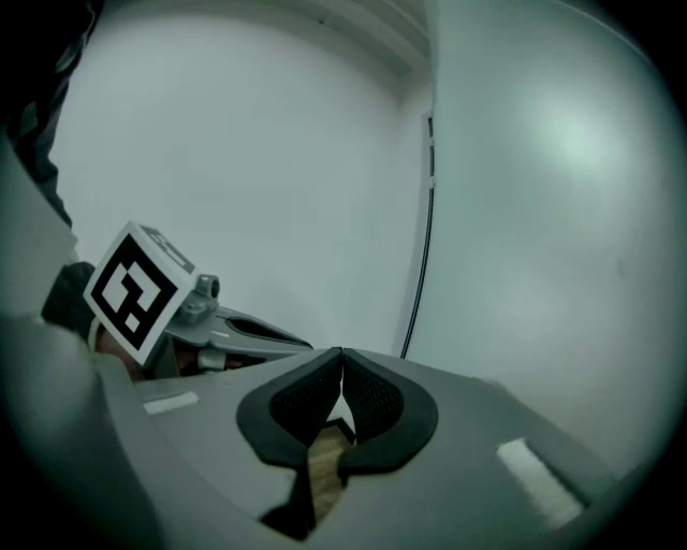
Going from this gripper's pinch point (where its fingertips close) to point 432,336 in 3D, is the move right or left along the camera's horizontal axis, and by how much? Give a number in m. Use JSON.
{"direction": "right", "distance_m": 0.393}

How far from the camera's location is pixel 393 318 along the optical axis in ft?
2.92

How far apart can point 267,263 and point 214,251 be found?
20.4cm

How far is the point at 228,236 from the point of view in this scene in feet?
1.67

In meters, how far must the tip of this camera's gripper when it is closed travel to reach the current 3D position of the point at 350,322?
0.72

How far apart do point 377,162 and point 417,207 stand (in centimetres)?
36.6

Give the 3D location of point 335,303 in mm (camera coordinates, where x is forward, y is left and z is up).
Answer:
(752, 43, -148)

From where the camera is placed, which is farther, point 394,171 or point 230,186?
point 394,171

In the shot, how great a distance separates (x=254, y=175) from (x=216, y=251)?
33.0 cm

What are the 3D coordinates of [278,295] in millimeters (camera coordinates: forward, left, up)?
(619, 265, -96)

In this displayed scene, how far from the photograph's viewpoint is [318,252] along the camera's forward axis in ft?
2.29

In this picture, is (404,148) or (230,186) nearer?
(230,186)

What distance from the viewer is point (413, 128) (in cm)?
82.0

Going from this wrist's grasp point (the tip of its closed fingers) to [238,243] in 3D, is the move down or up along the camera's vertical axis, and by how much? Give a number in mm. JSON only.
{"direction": "up", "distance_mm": 159}

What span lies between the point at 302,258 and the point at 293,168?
1.308 ft

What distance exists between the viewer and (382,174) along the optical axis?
0.87 m

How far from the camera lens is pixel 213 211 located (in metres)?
0.47

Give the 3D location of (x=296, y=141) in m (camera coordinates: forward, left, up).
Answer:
(0.608, 0.219, 0.601)

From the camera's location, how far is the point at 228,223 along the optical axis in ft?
1.65

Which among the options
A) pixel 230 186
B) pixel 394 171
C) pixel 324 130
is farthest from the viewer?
pixel 394 171

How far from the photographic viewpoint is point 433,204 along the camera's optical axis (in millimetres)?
762

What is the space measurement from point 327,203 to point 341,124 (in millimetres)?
520

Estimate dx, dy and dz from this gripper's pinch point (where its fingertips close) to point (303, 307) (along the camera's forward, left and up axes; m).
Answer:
(0.569, 0.171, -0.101)

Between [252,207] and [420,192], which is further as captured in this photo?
[420,192]

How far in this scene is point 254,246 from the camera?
0.56 meters

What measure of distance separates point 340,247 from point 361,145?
2.040ft

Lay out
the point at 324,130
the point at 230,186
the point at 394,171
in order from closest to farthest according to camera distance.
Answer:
the point at 230,186, the point at 324,130, the point at 394,171
